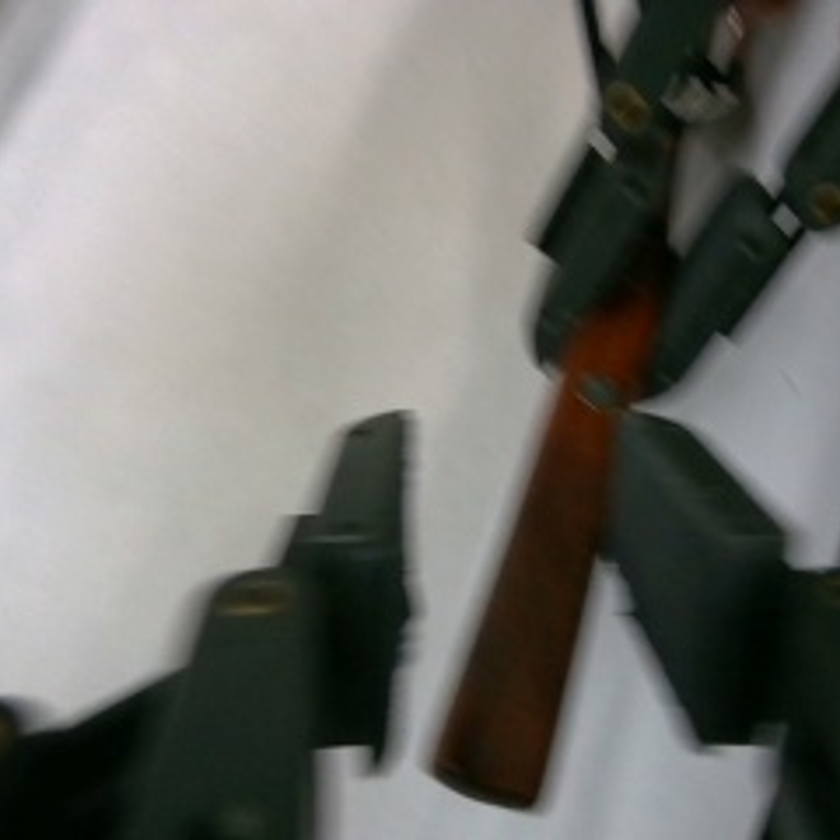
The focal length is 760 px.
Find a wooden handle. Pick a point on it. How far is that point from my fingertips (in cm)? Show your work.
Where the fingertips would meet: pixel (515, 471), depth ≈ 11.4 cm
Wooden handle: pixel (509, 691), depth ≈ 10.6 cm
Ahead = object depth − fingertip depth = 10.6 − 11.4 = -0.8 cm
Right of the fingertips ≈ -0.1 cm
Down from the fingertips ≈ 3.0 cm
Total distance = √(ahead² + right² + down²) = √((-0.8)² + (-0.1)² + 3.0²) = 3.1 cm
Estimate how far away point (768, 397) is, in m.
0.16
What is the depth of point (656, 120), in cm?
11.7
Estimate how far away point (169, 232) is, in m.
0.19
